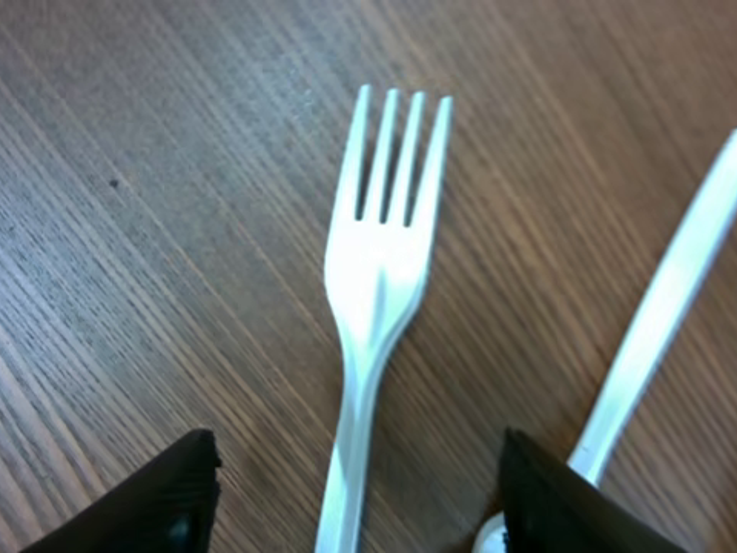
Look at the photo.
Camera-to-spot at 280,169 range? [cm] No need to be exact.
Answer:
13 cm
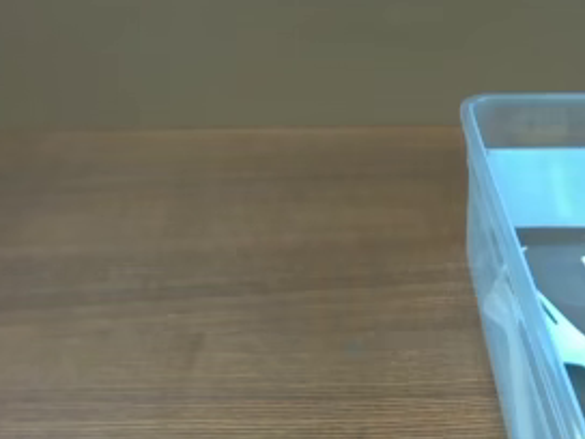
Camera-to-spot at 381,78 range? [cm] No need to be exact.
Answer:
60 cm
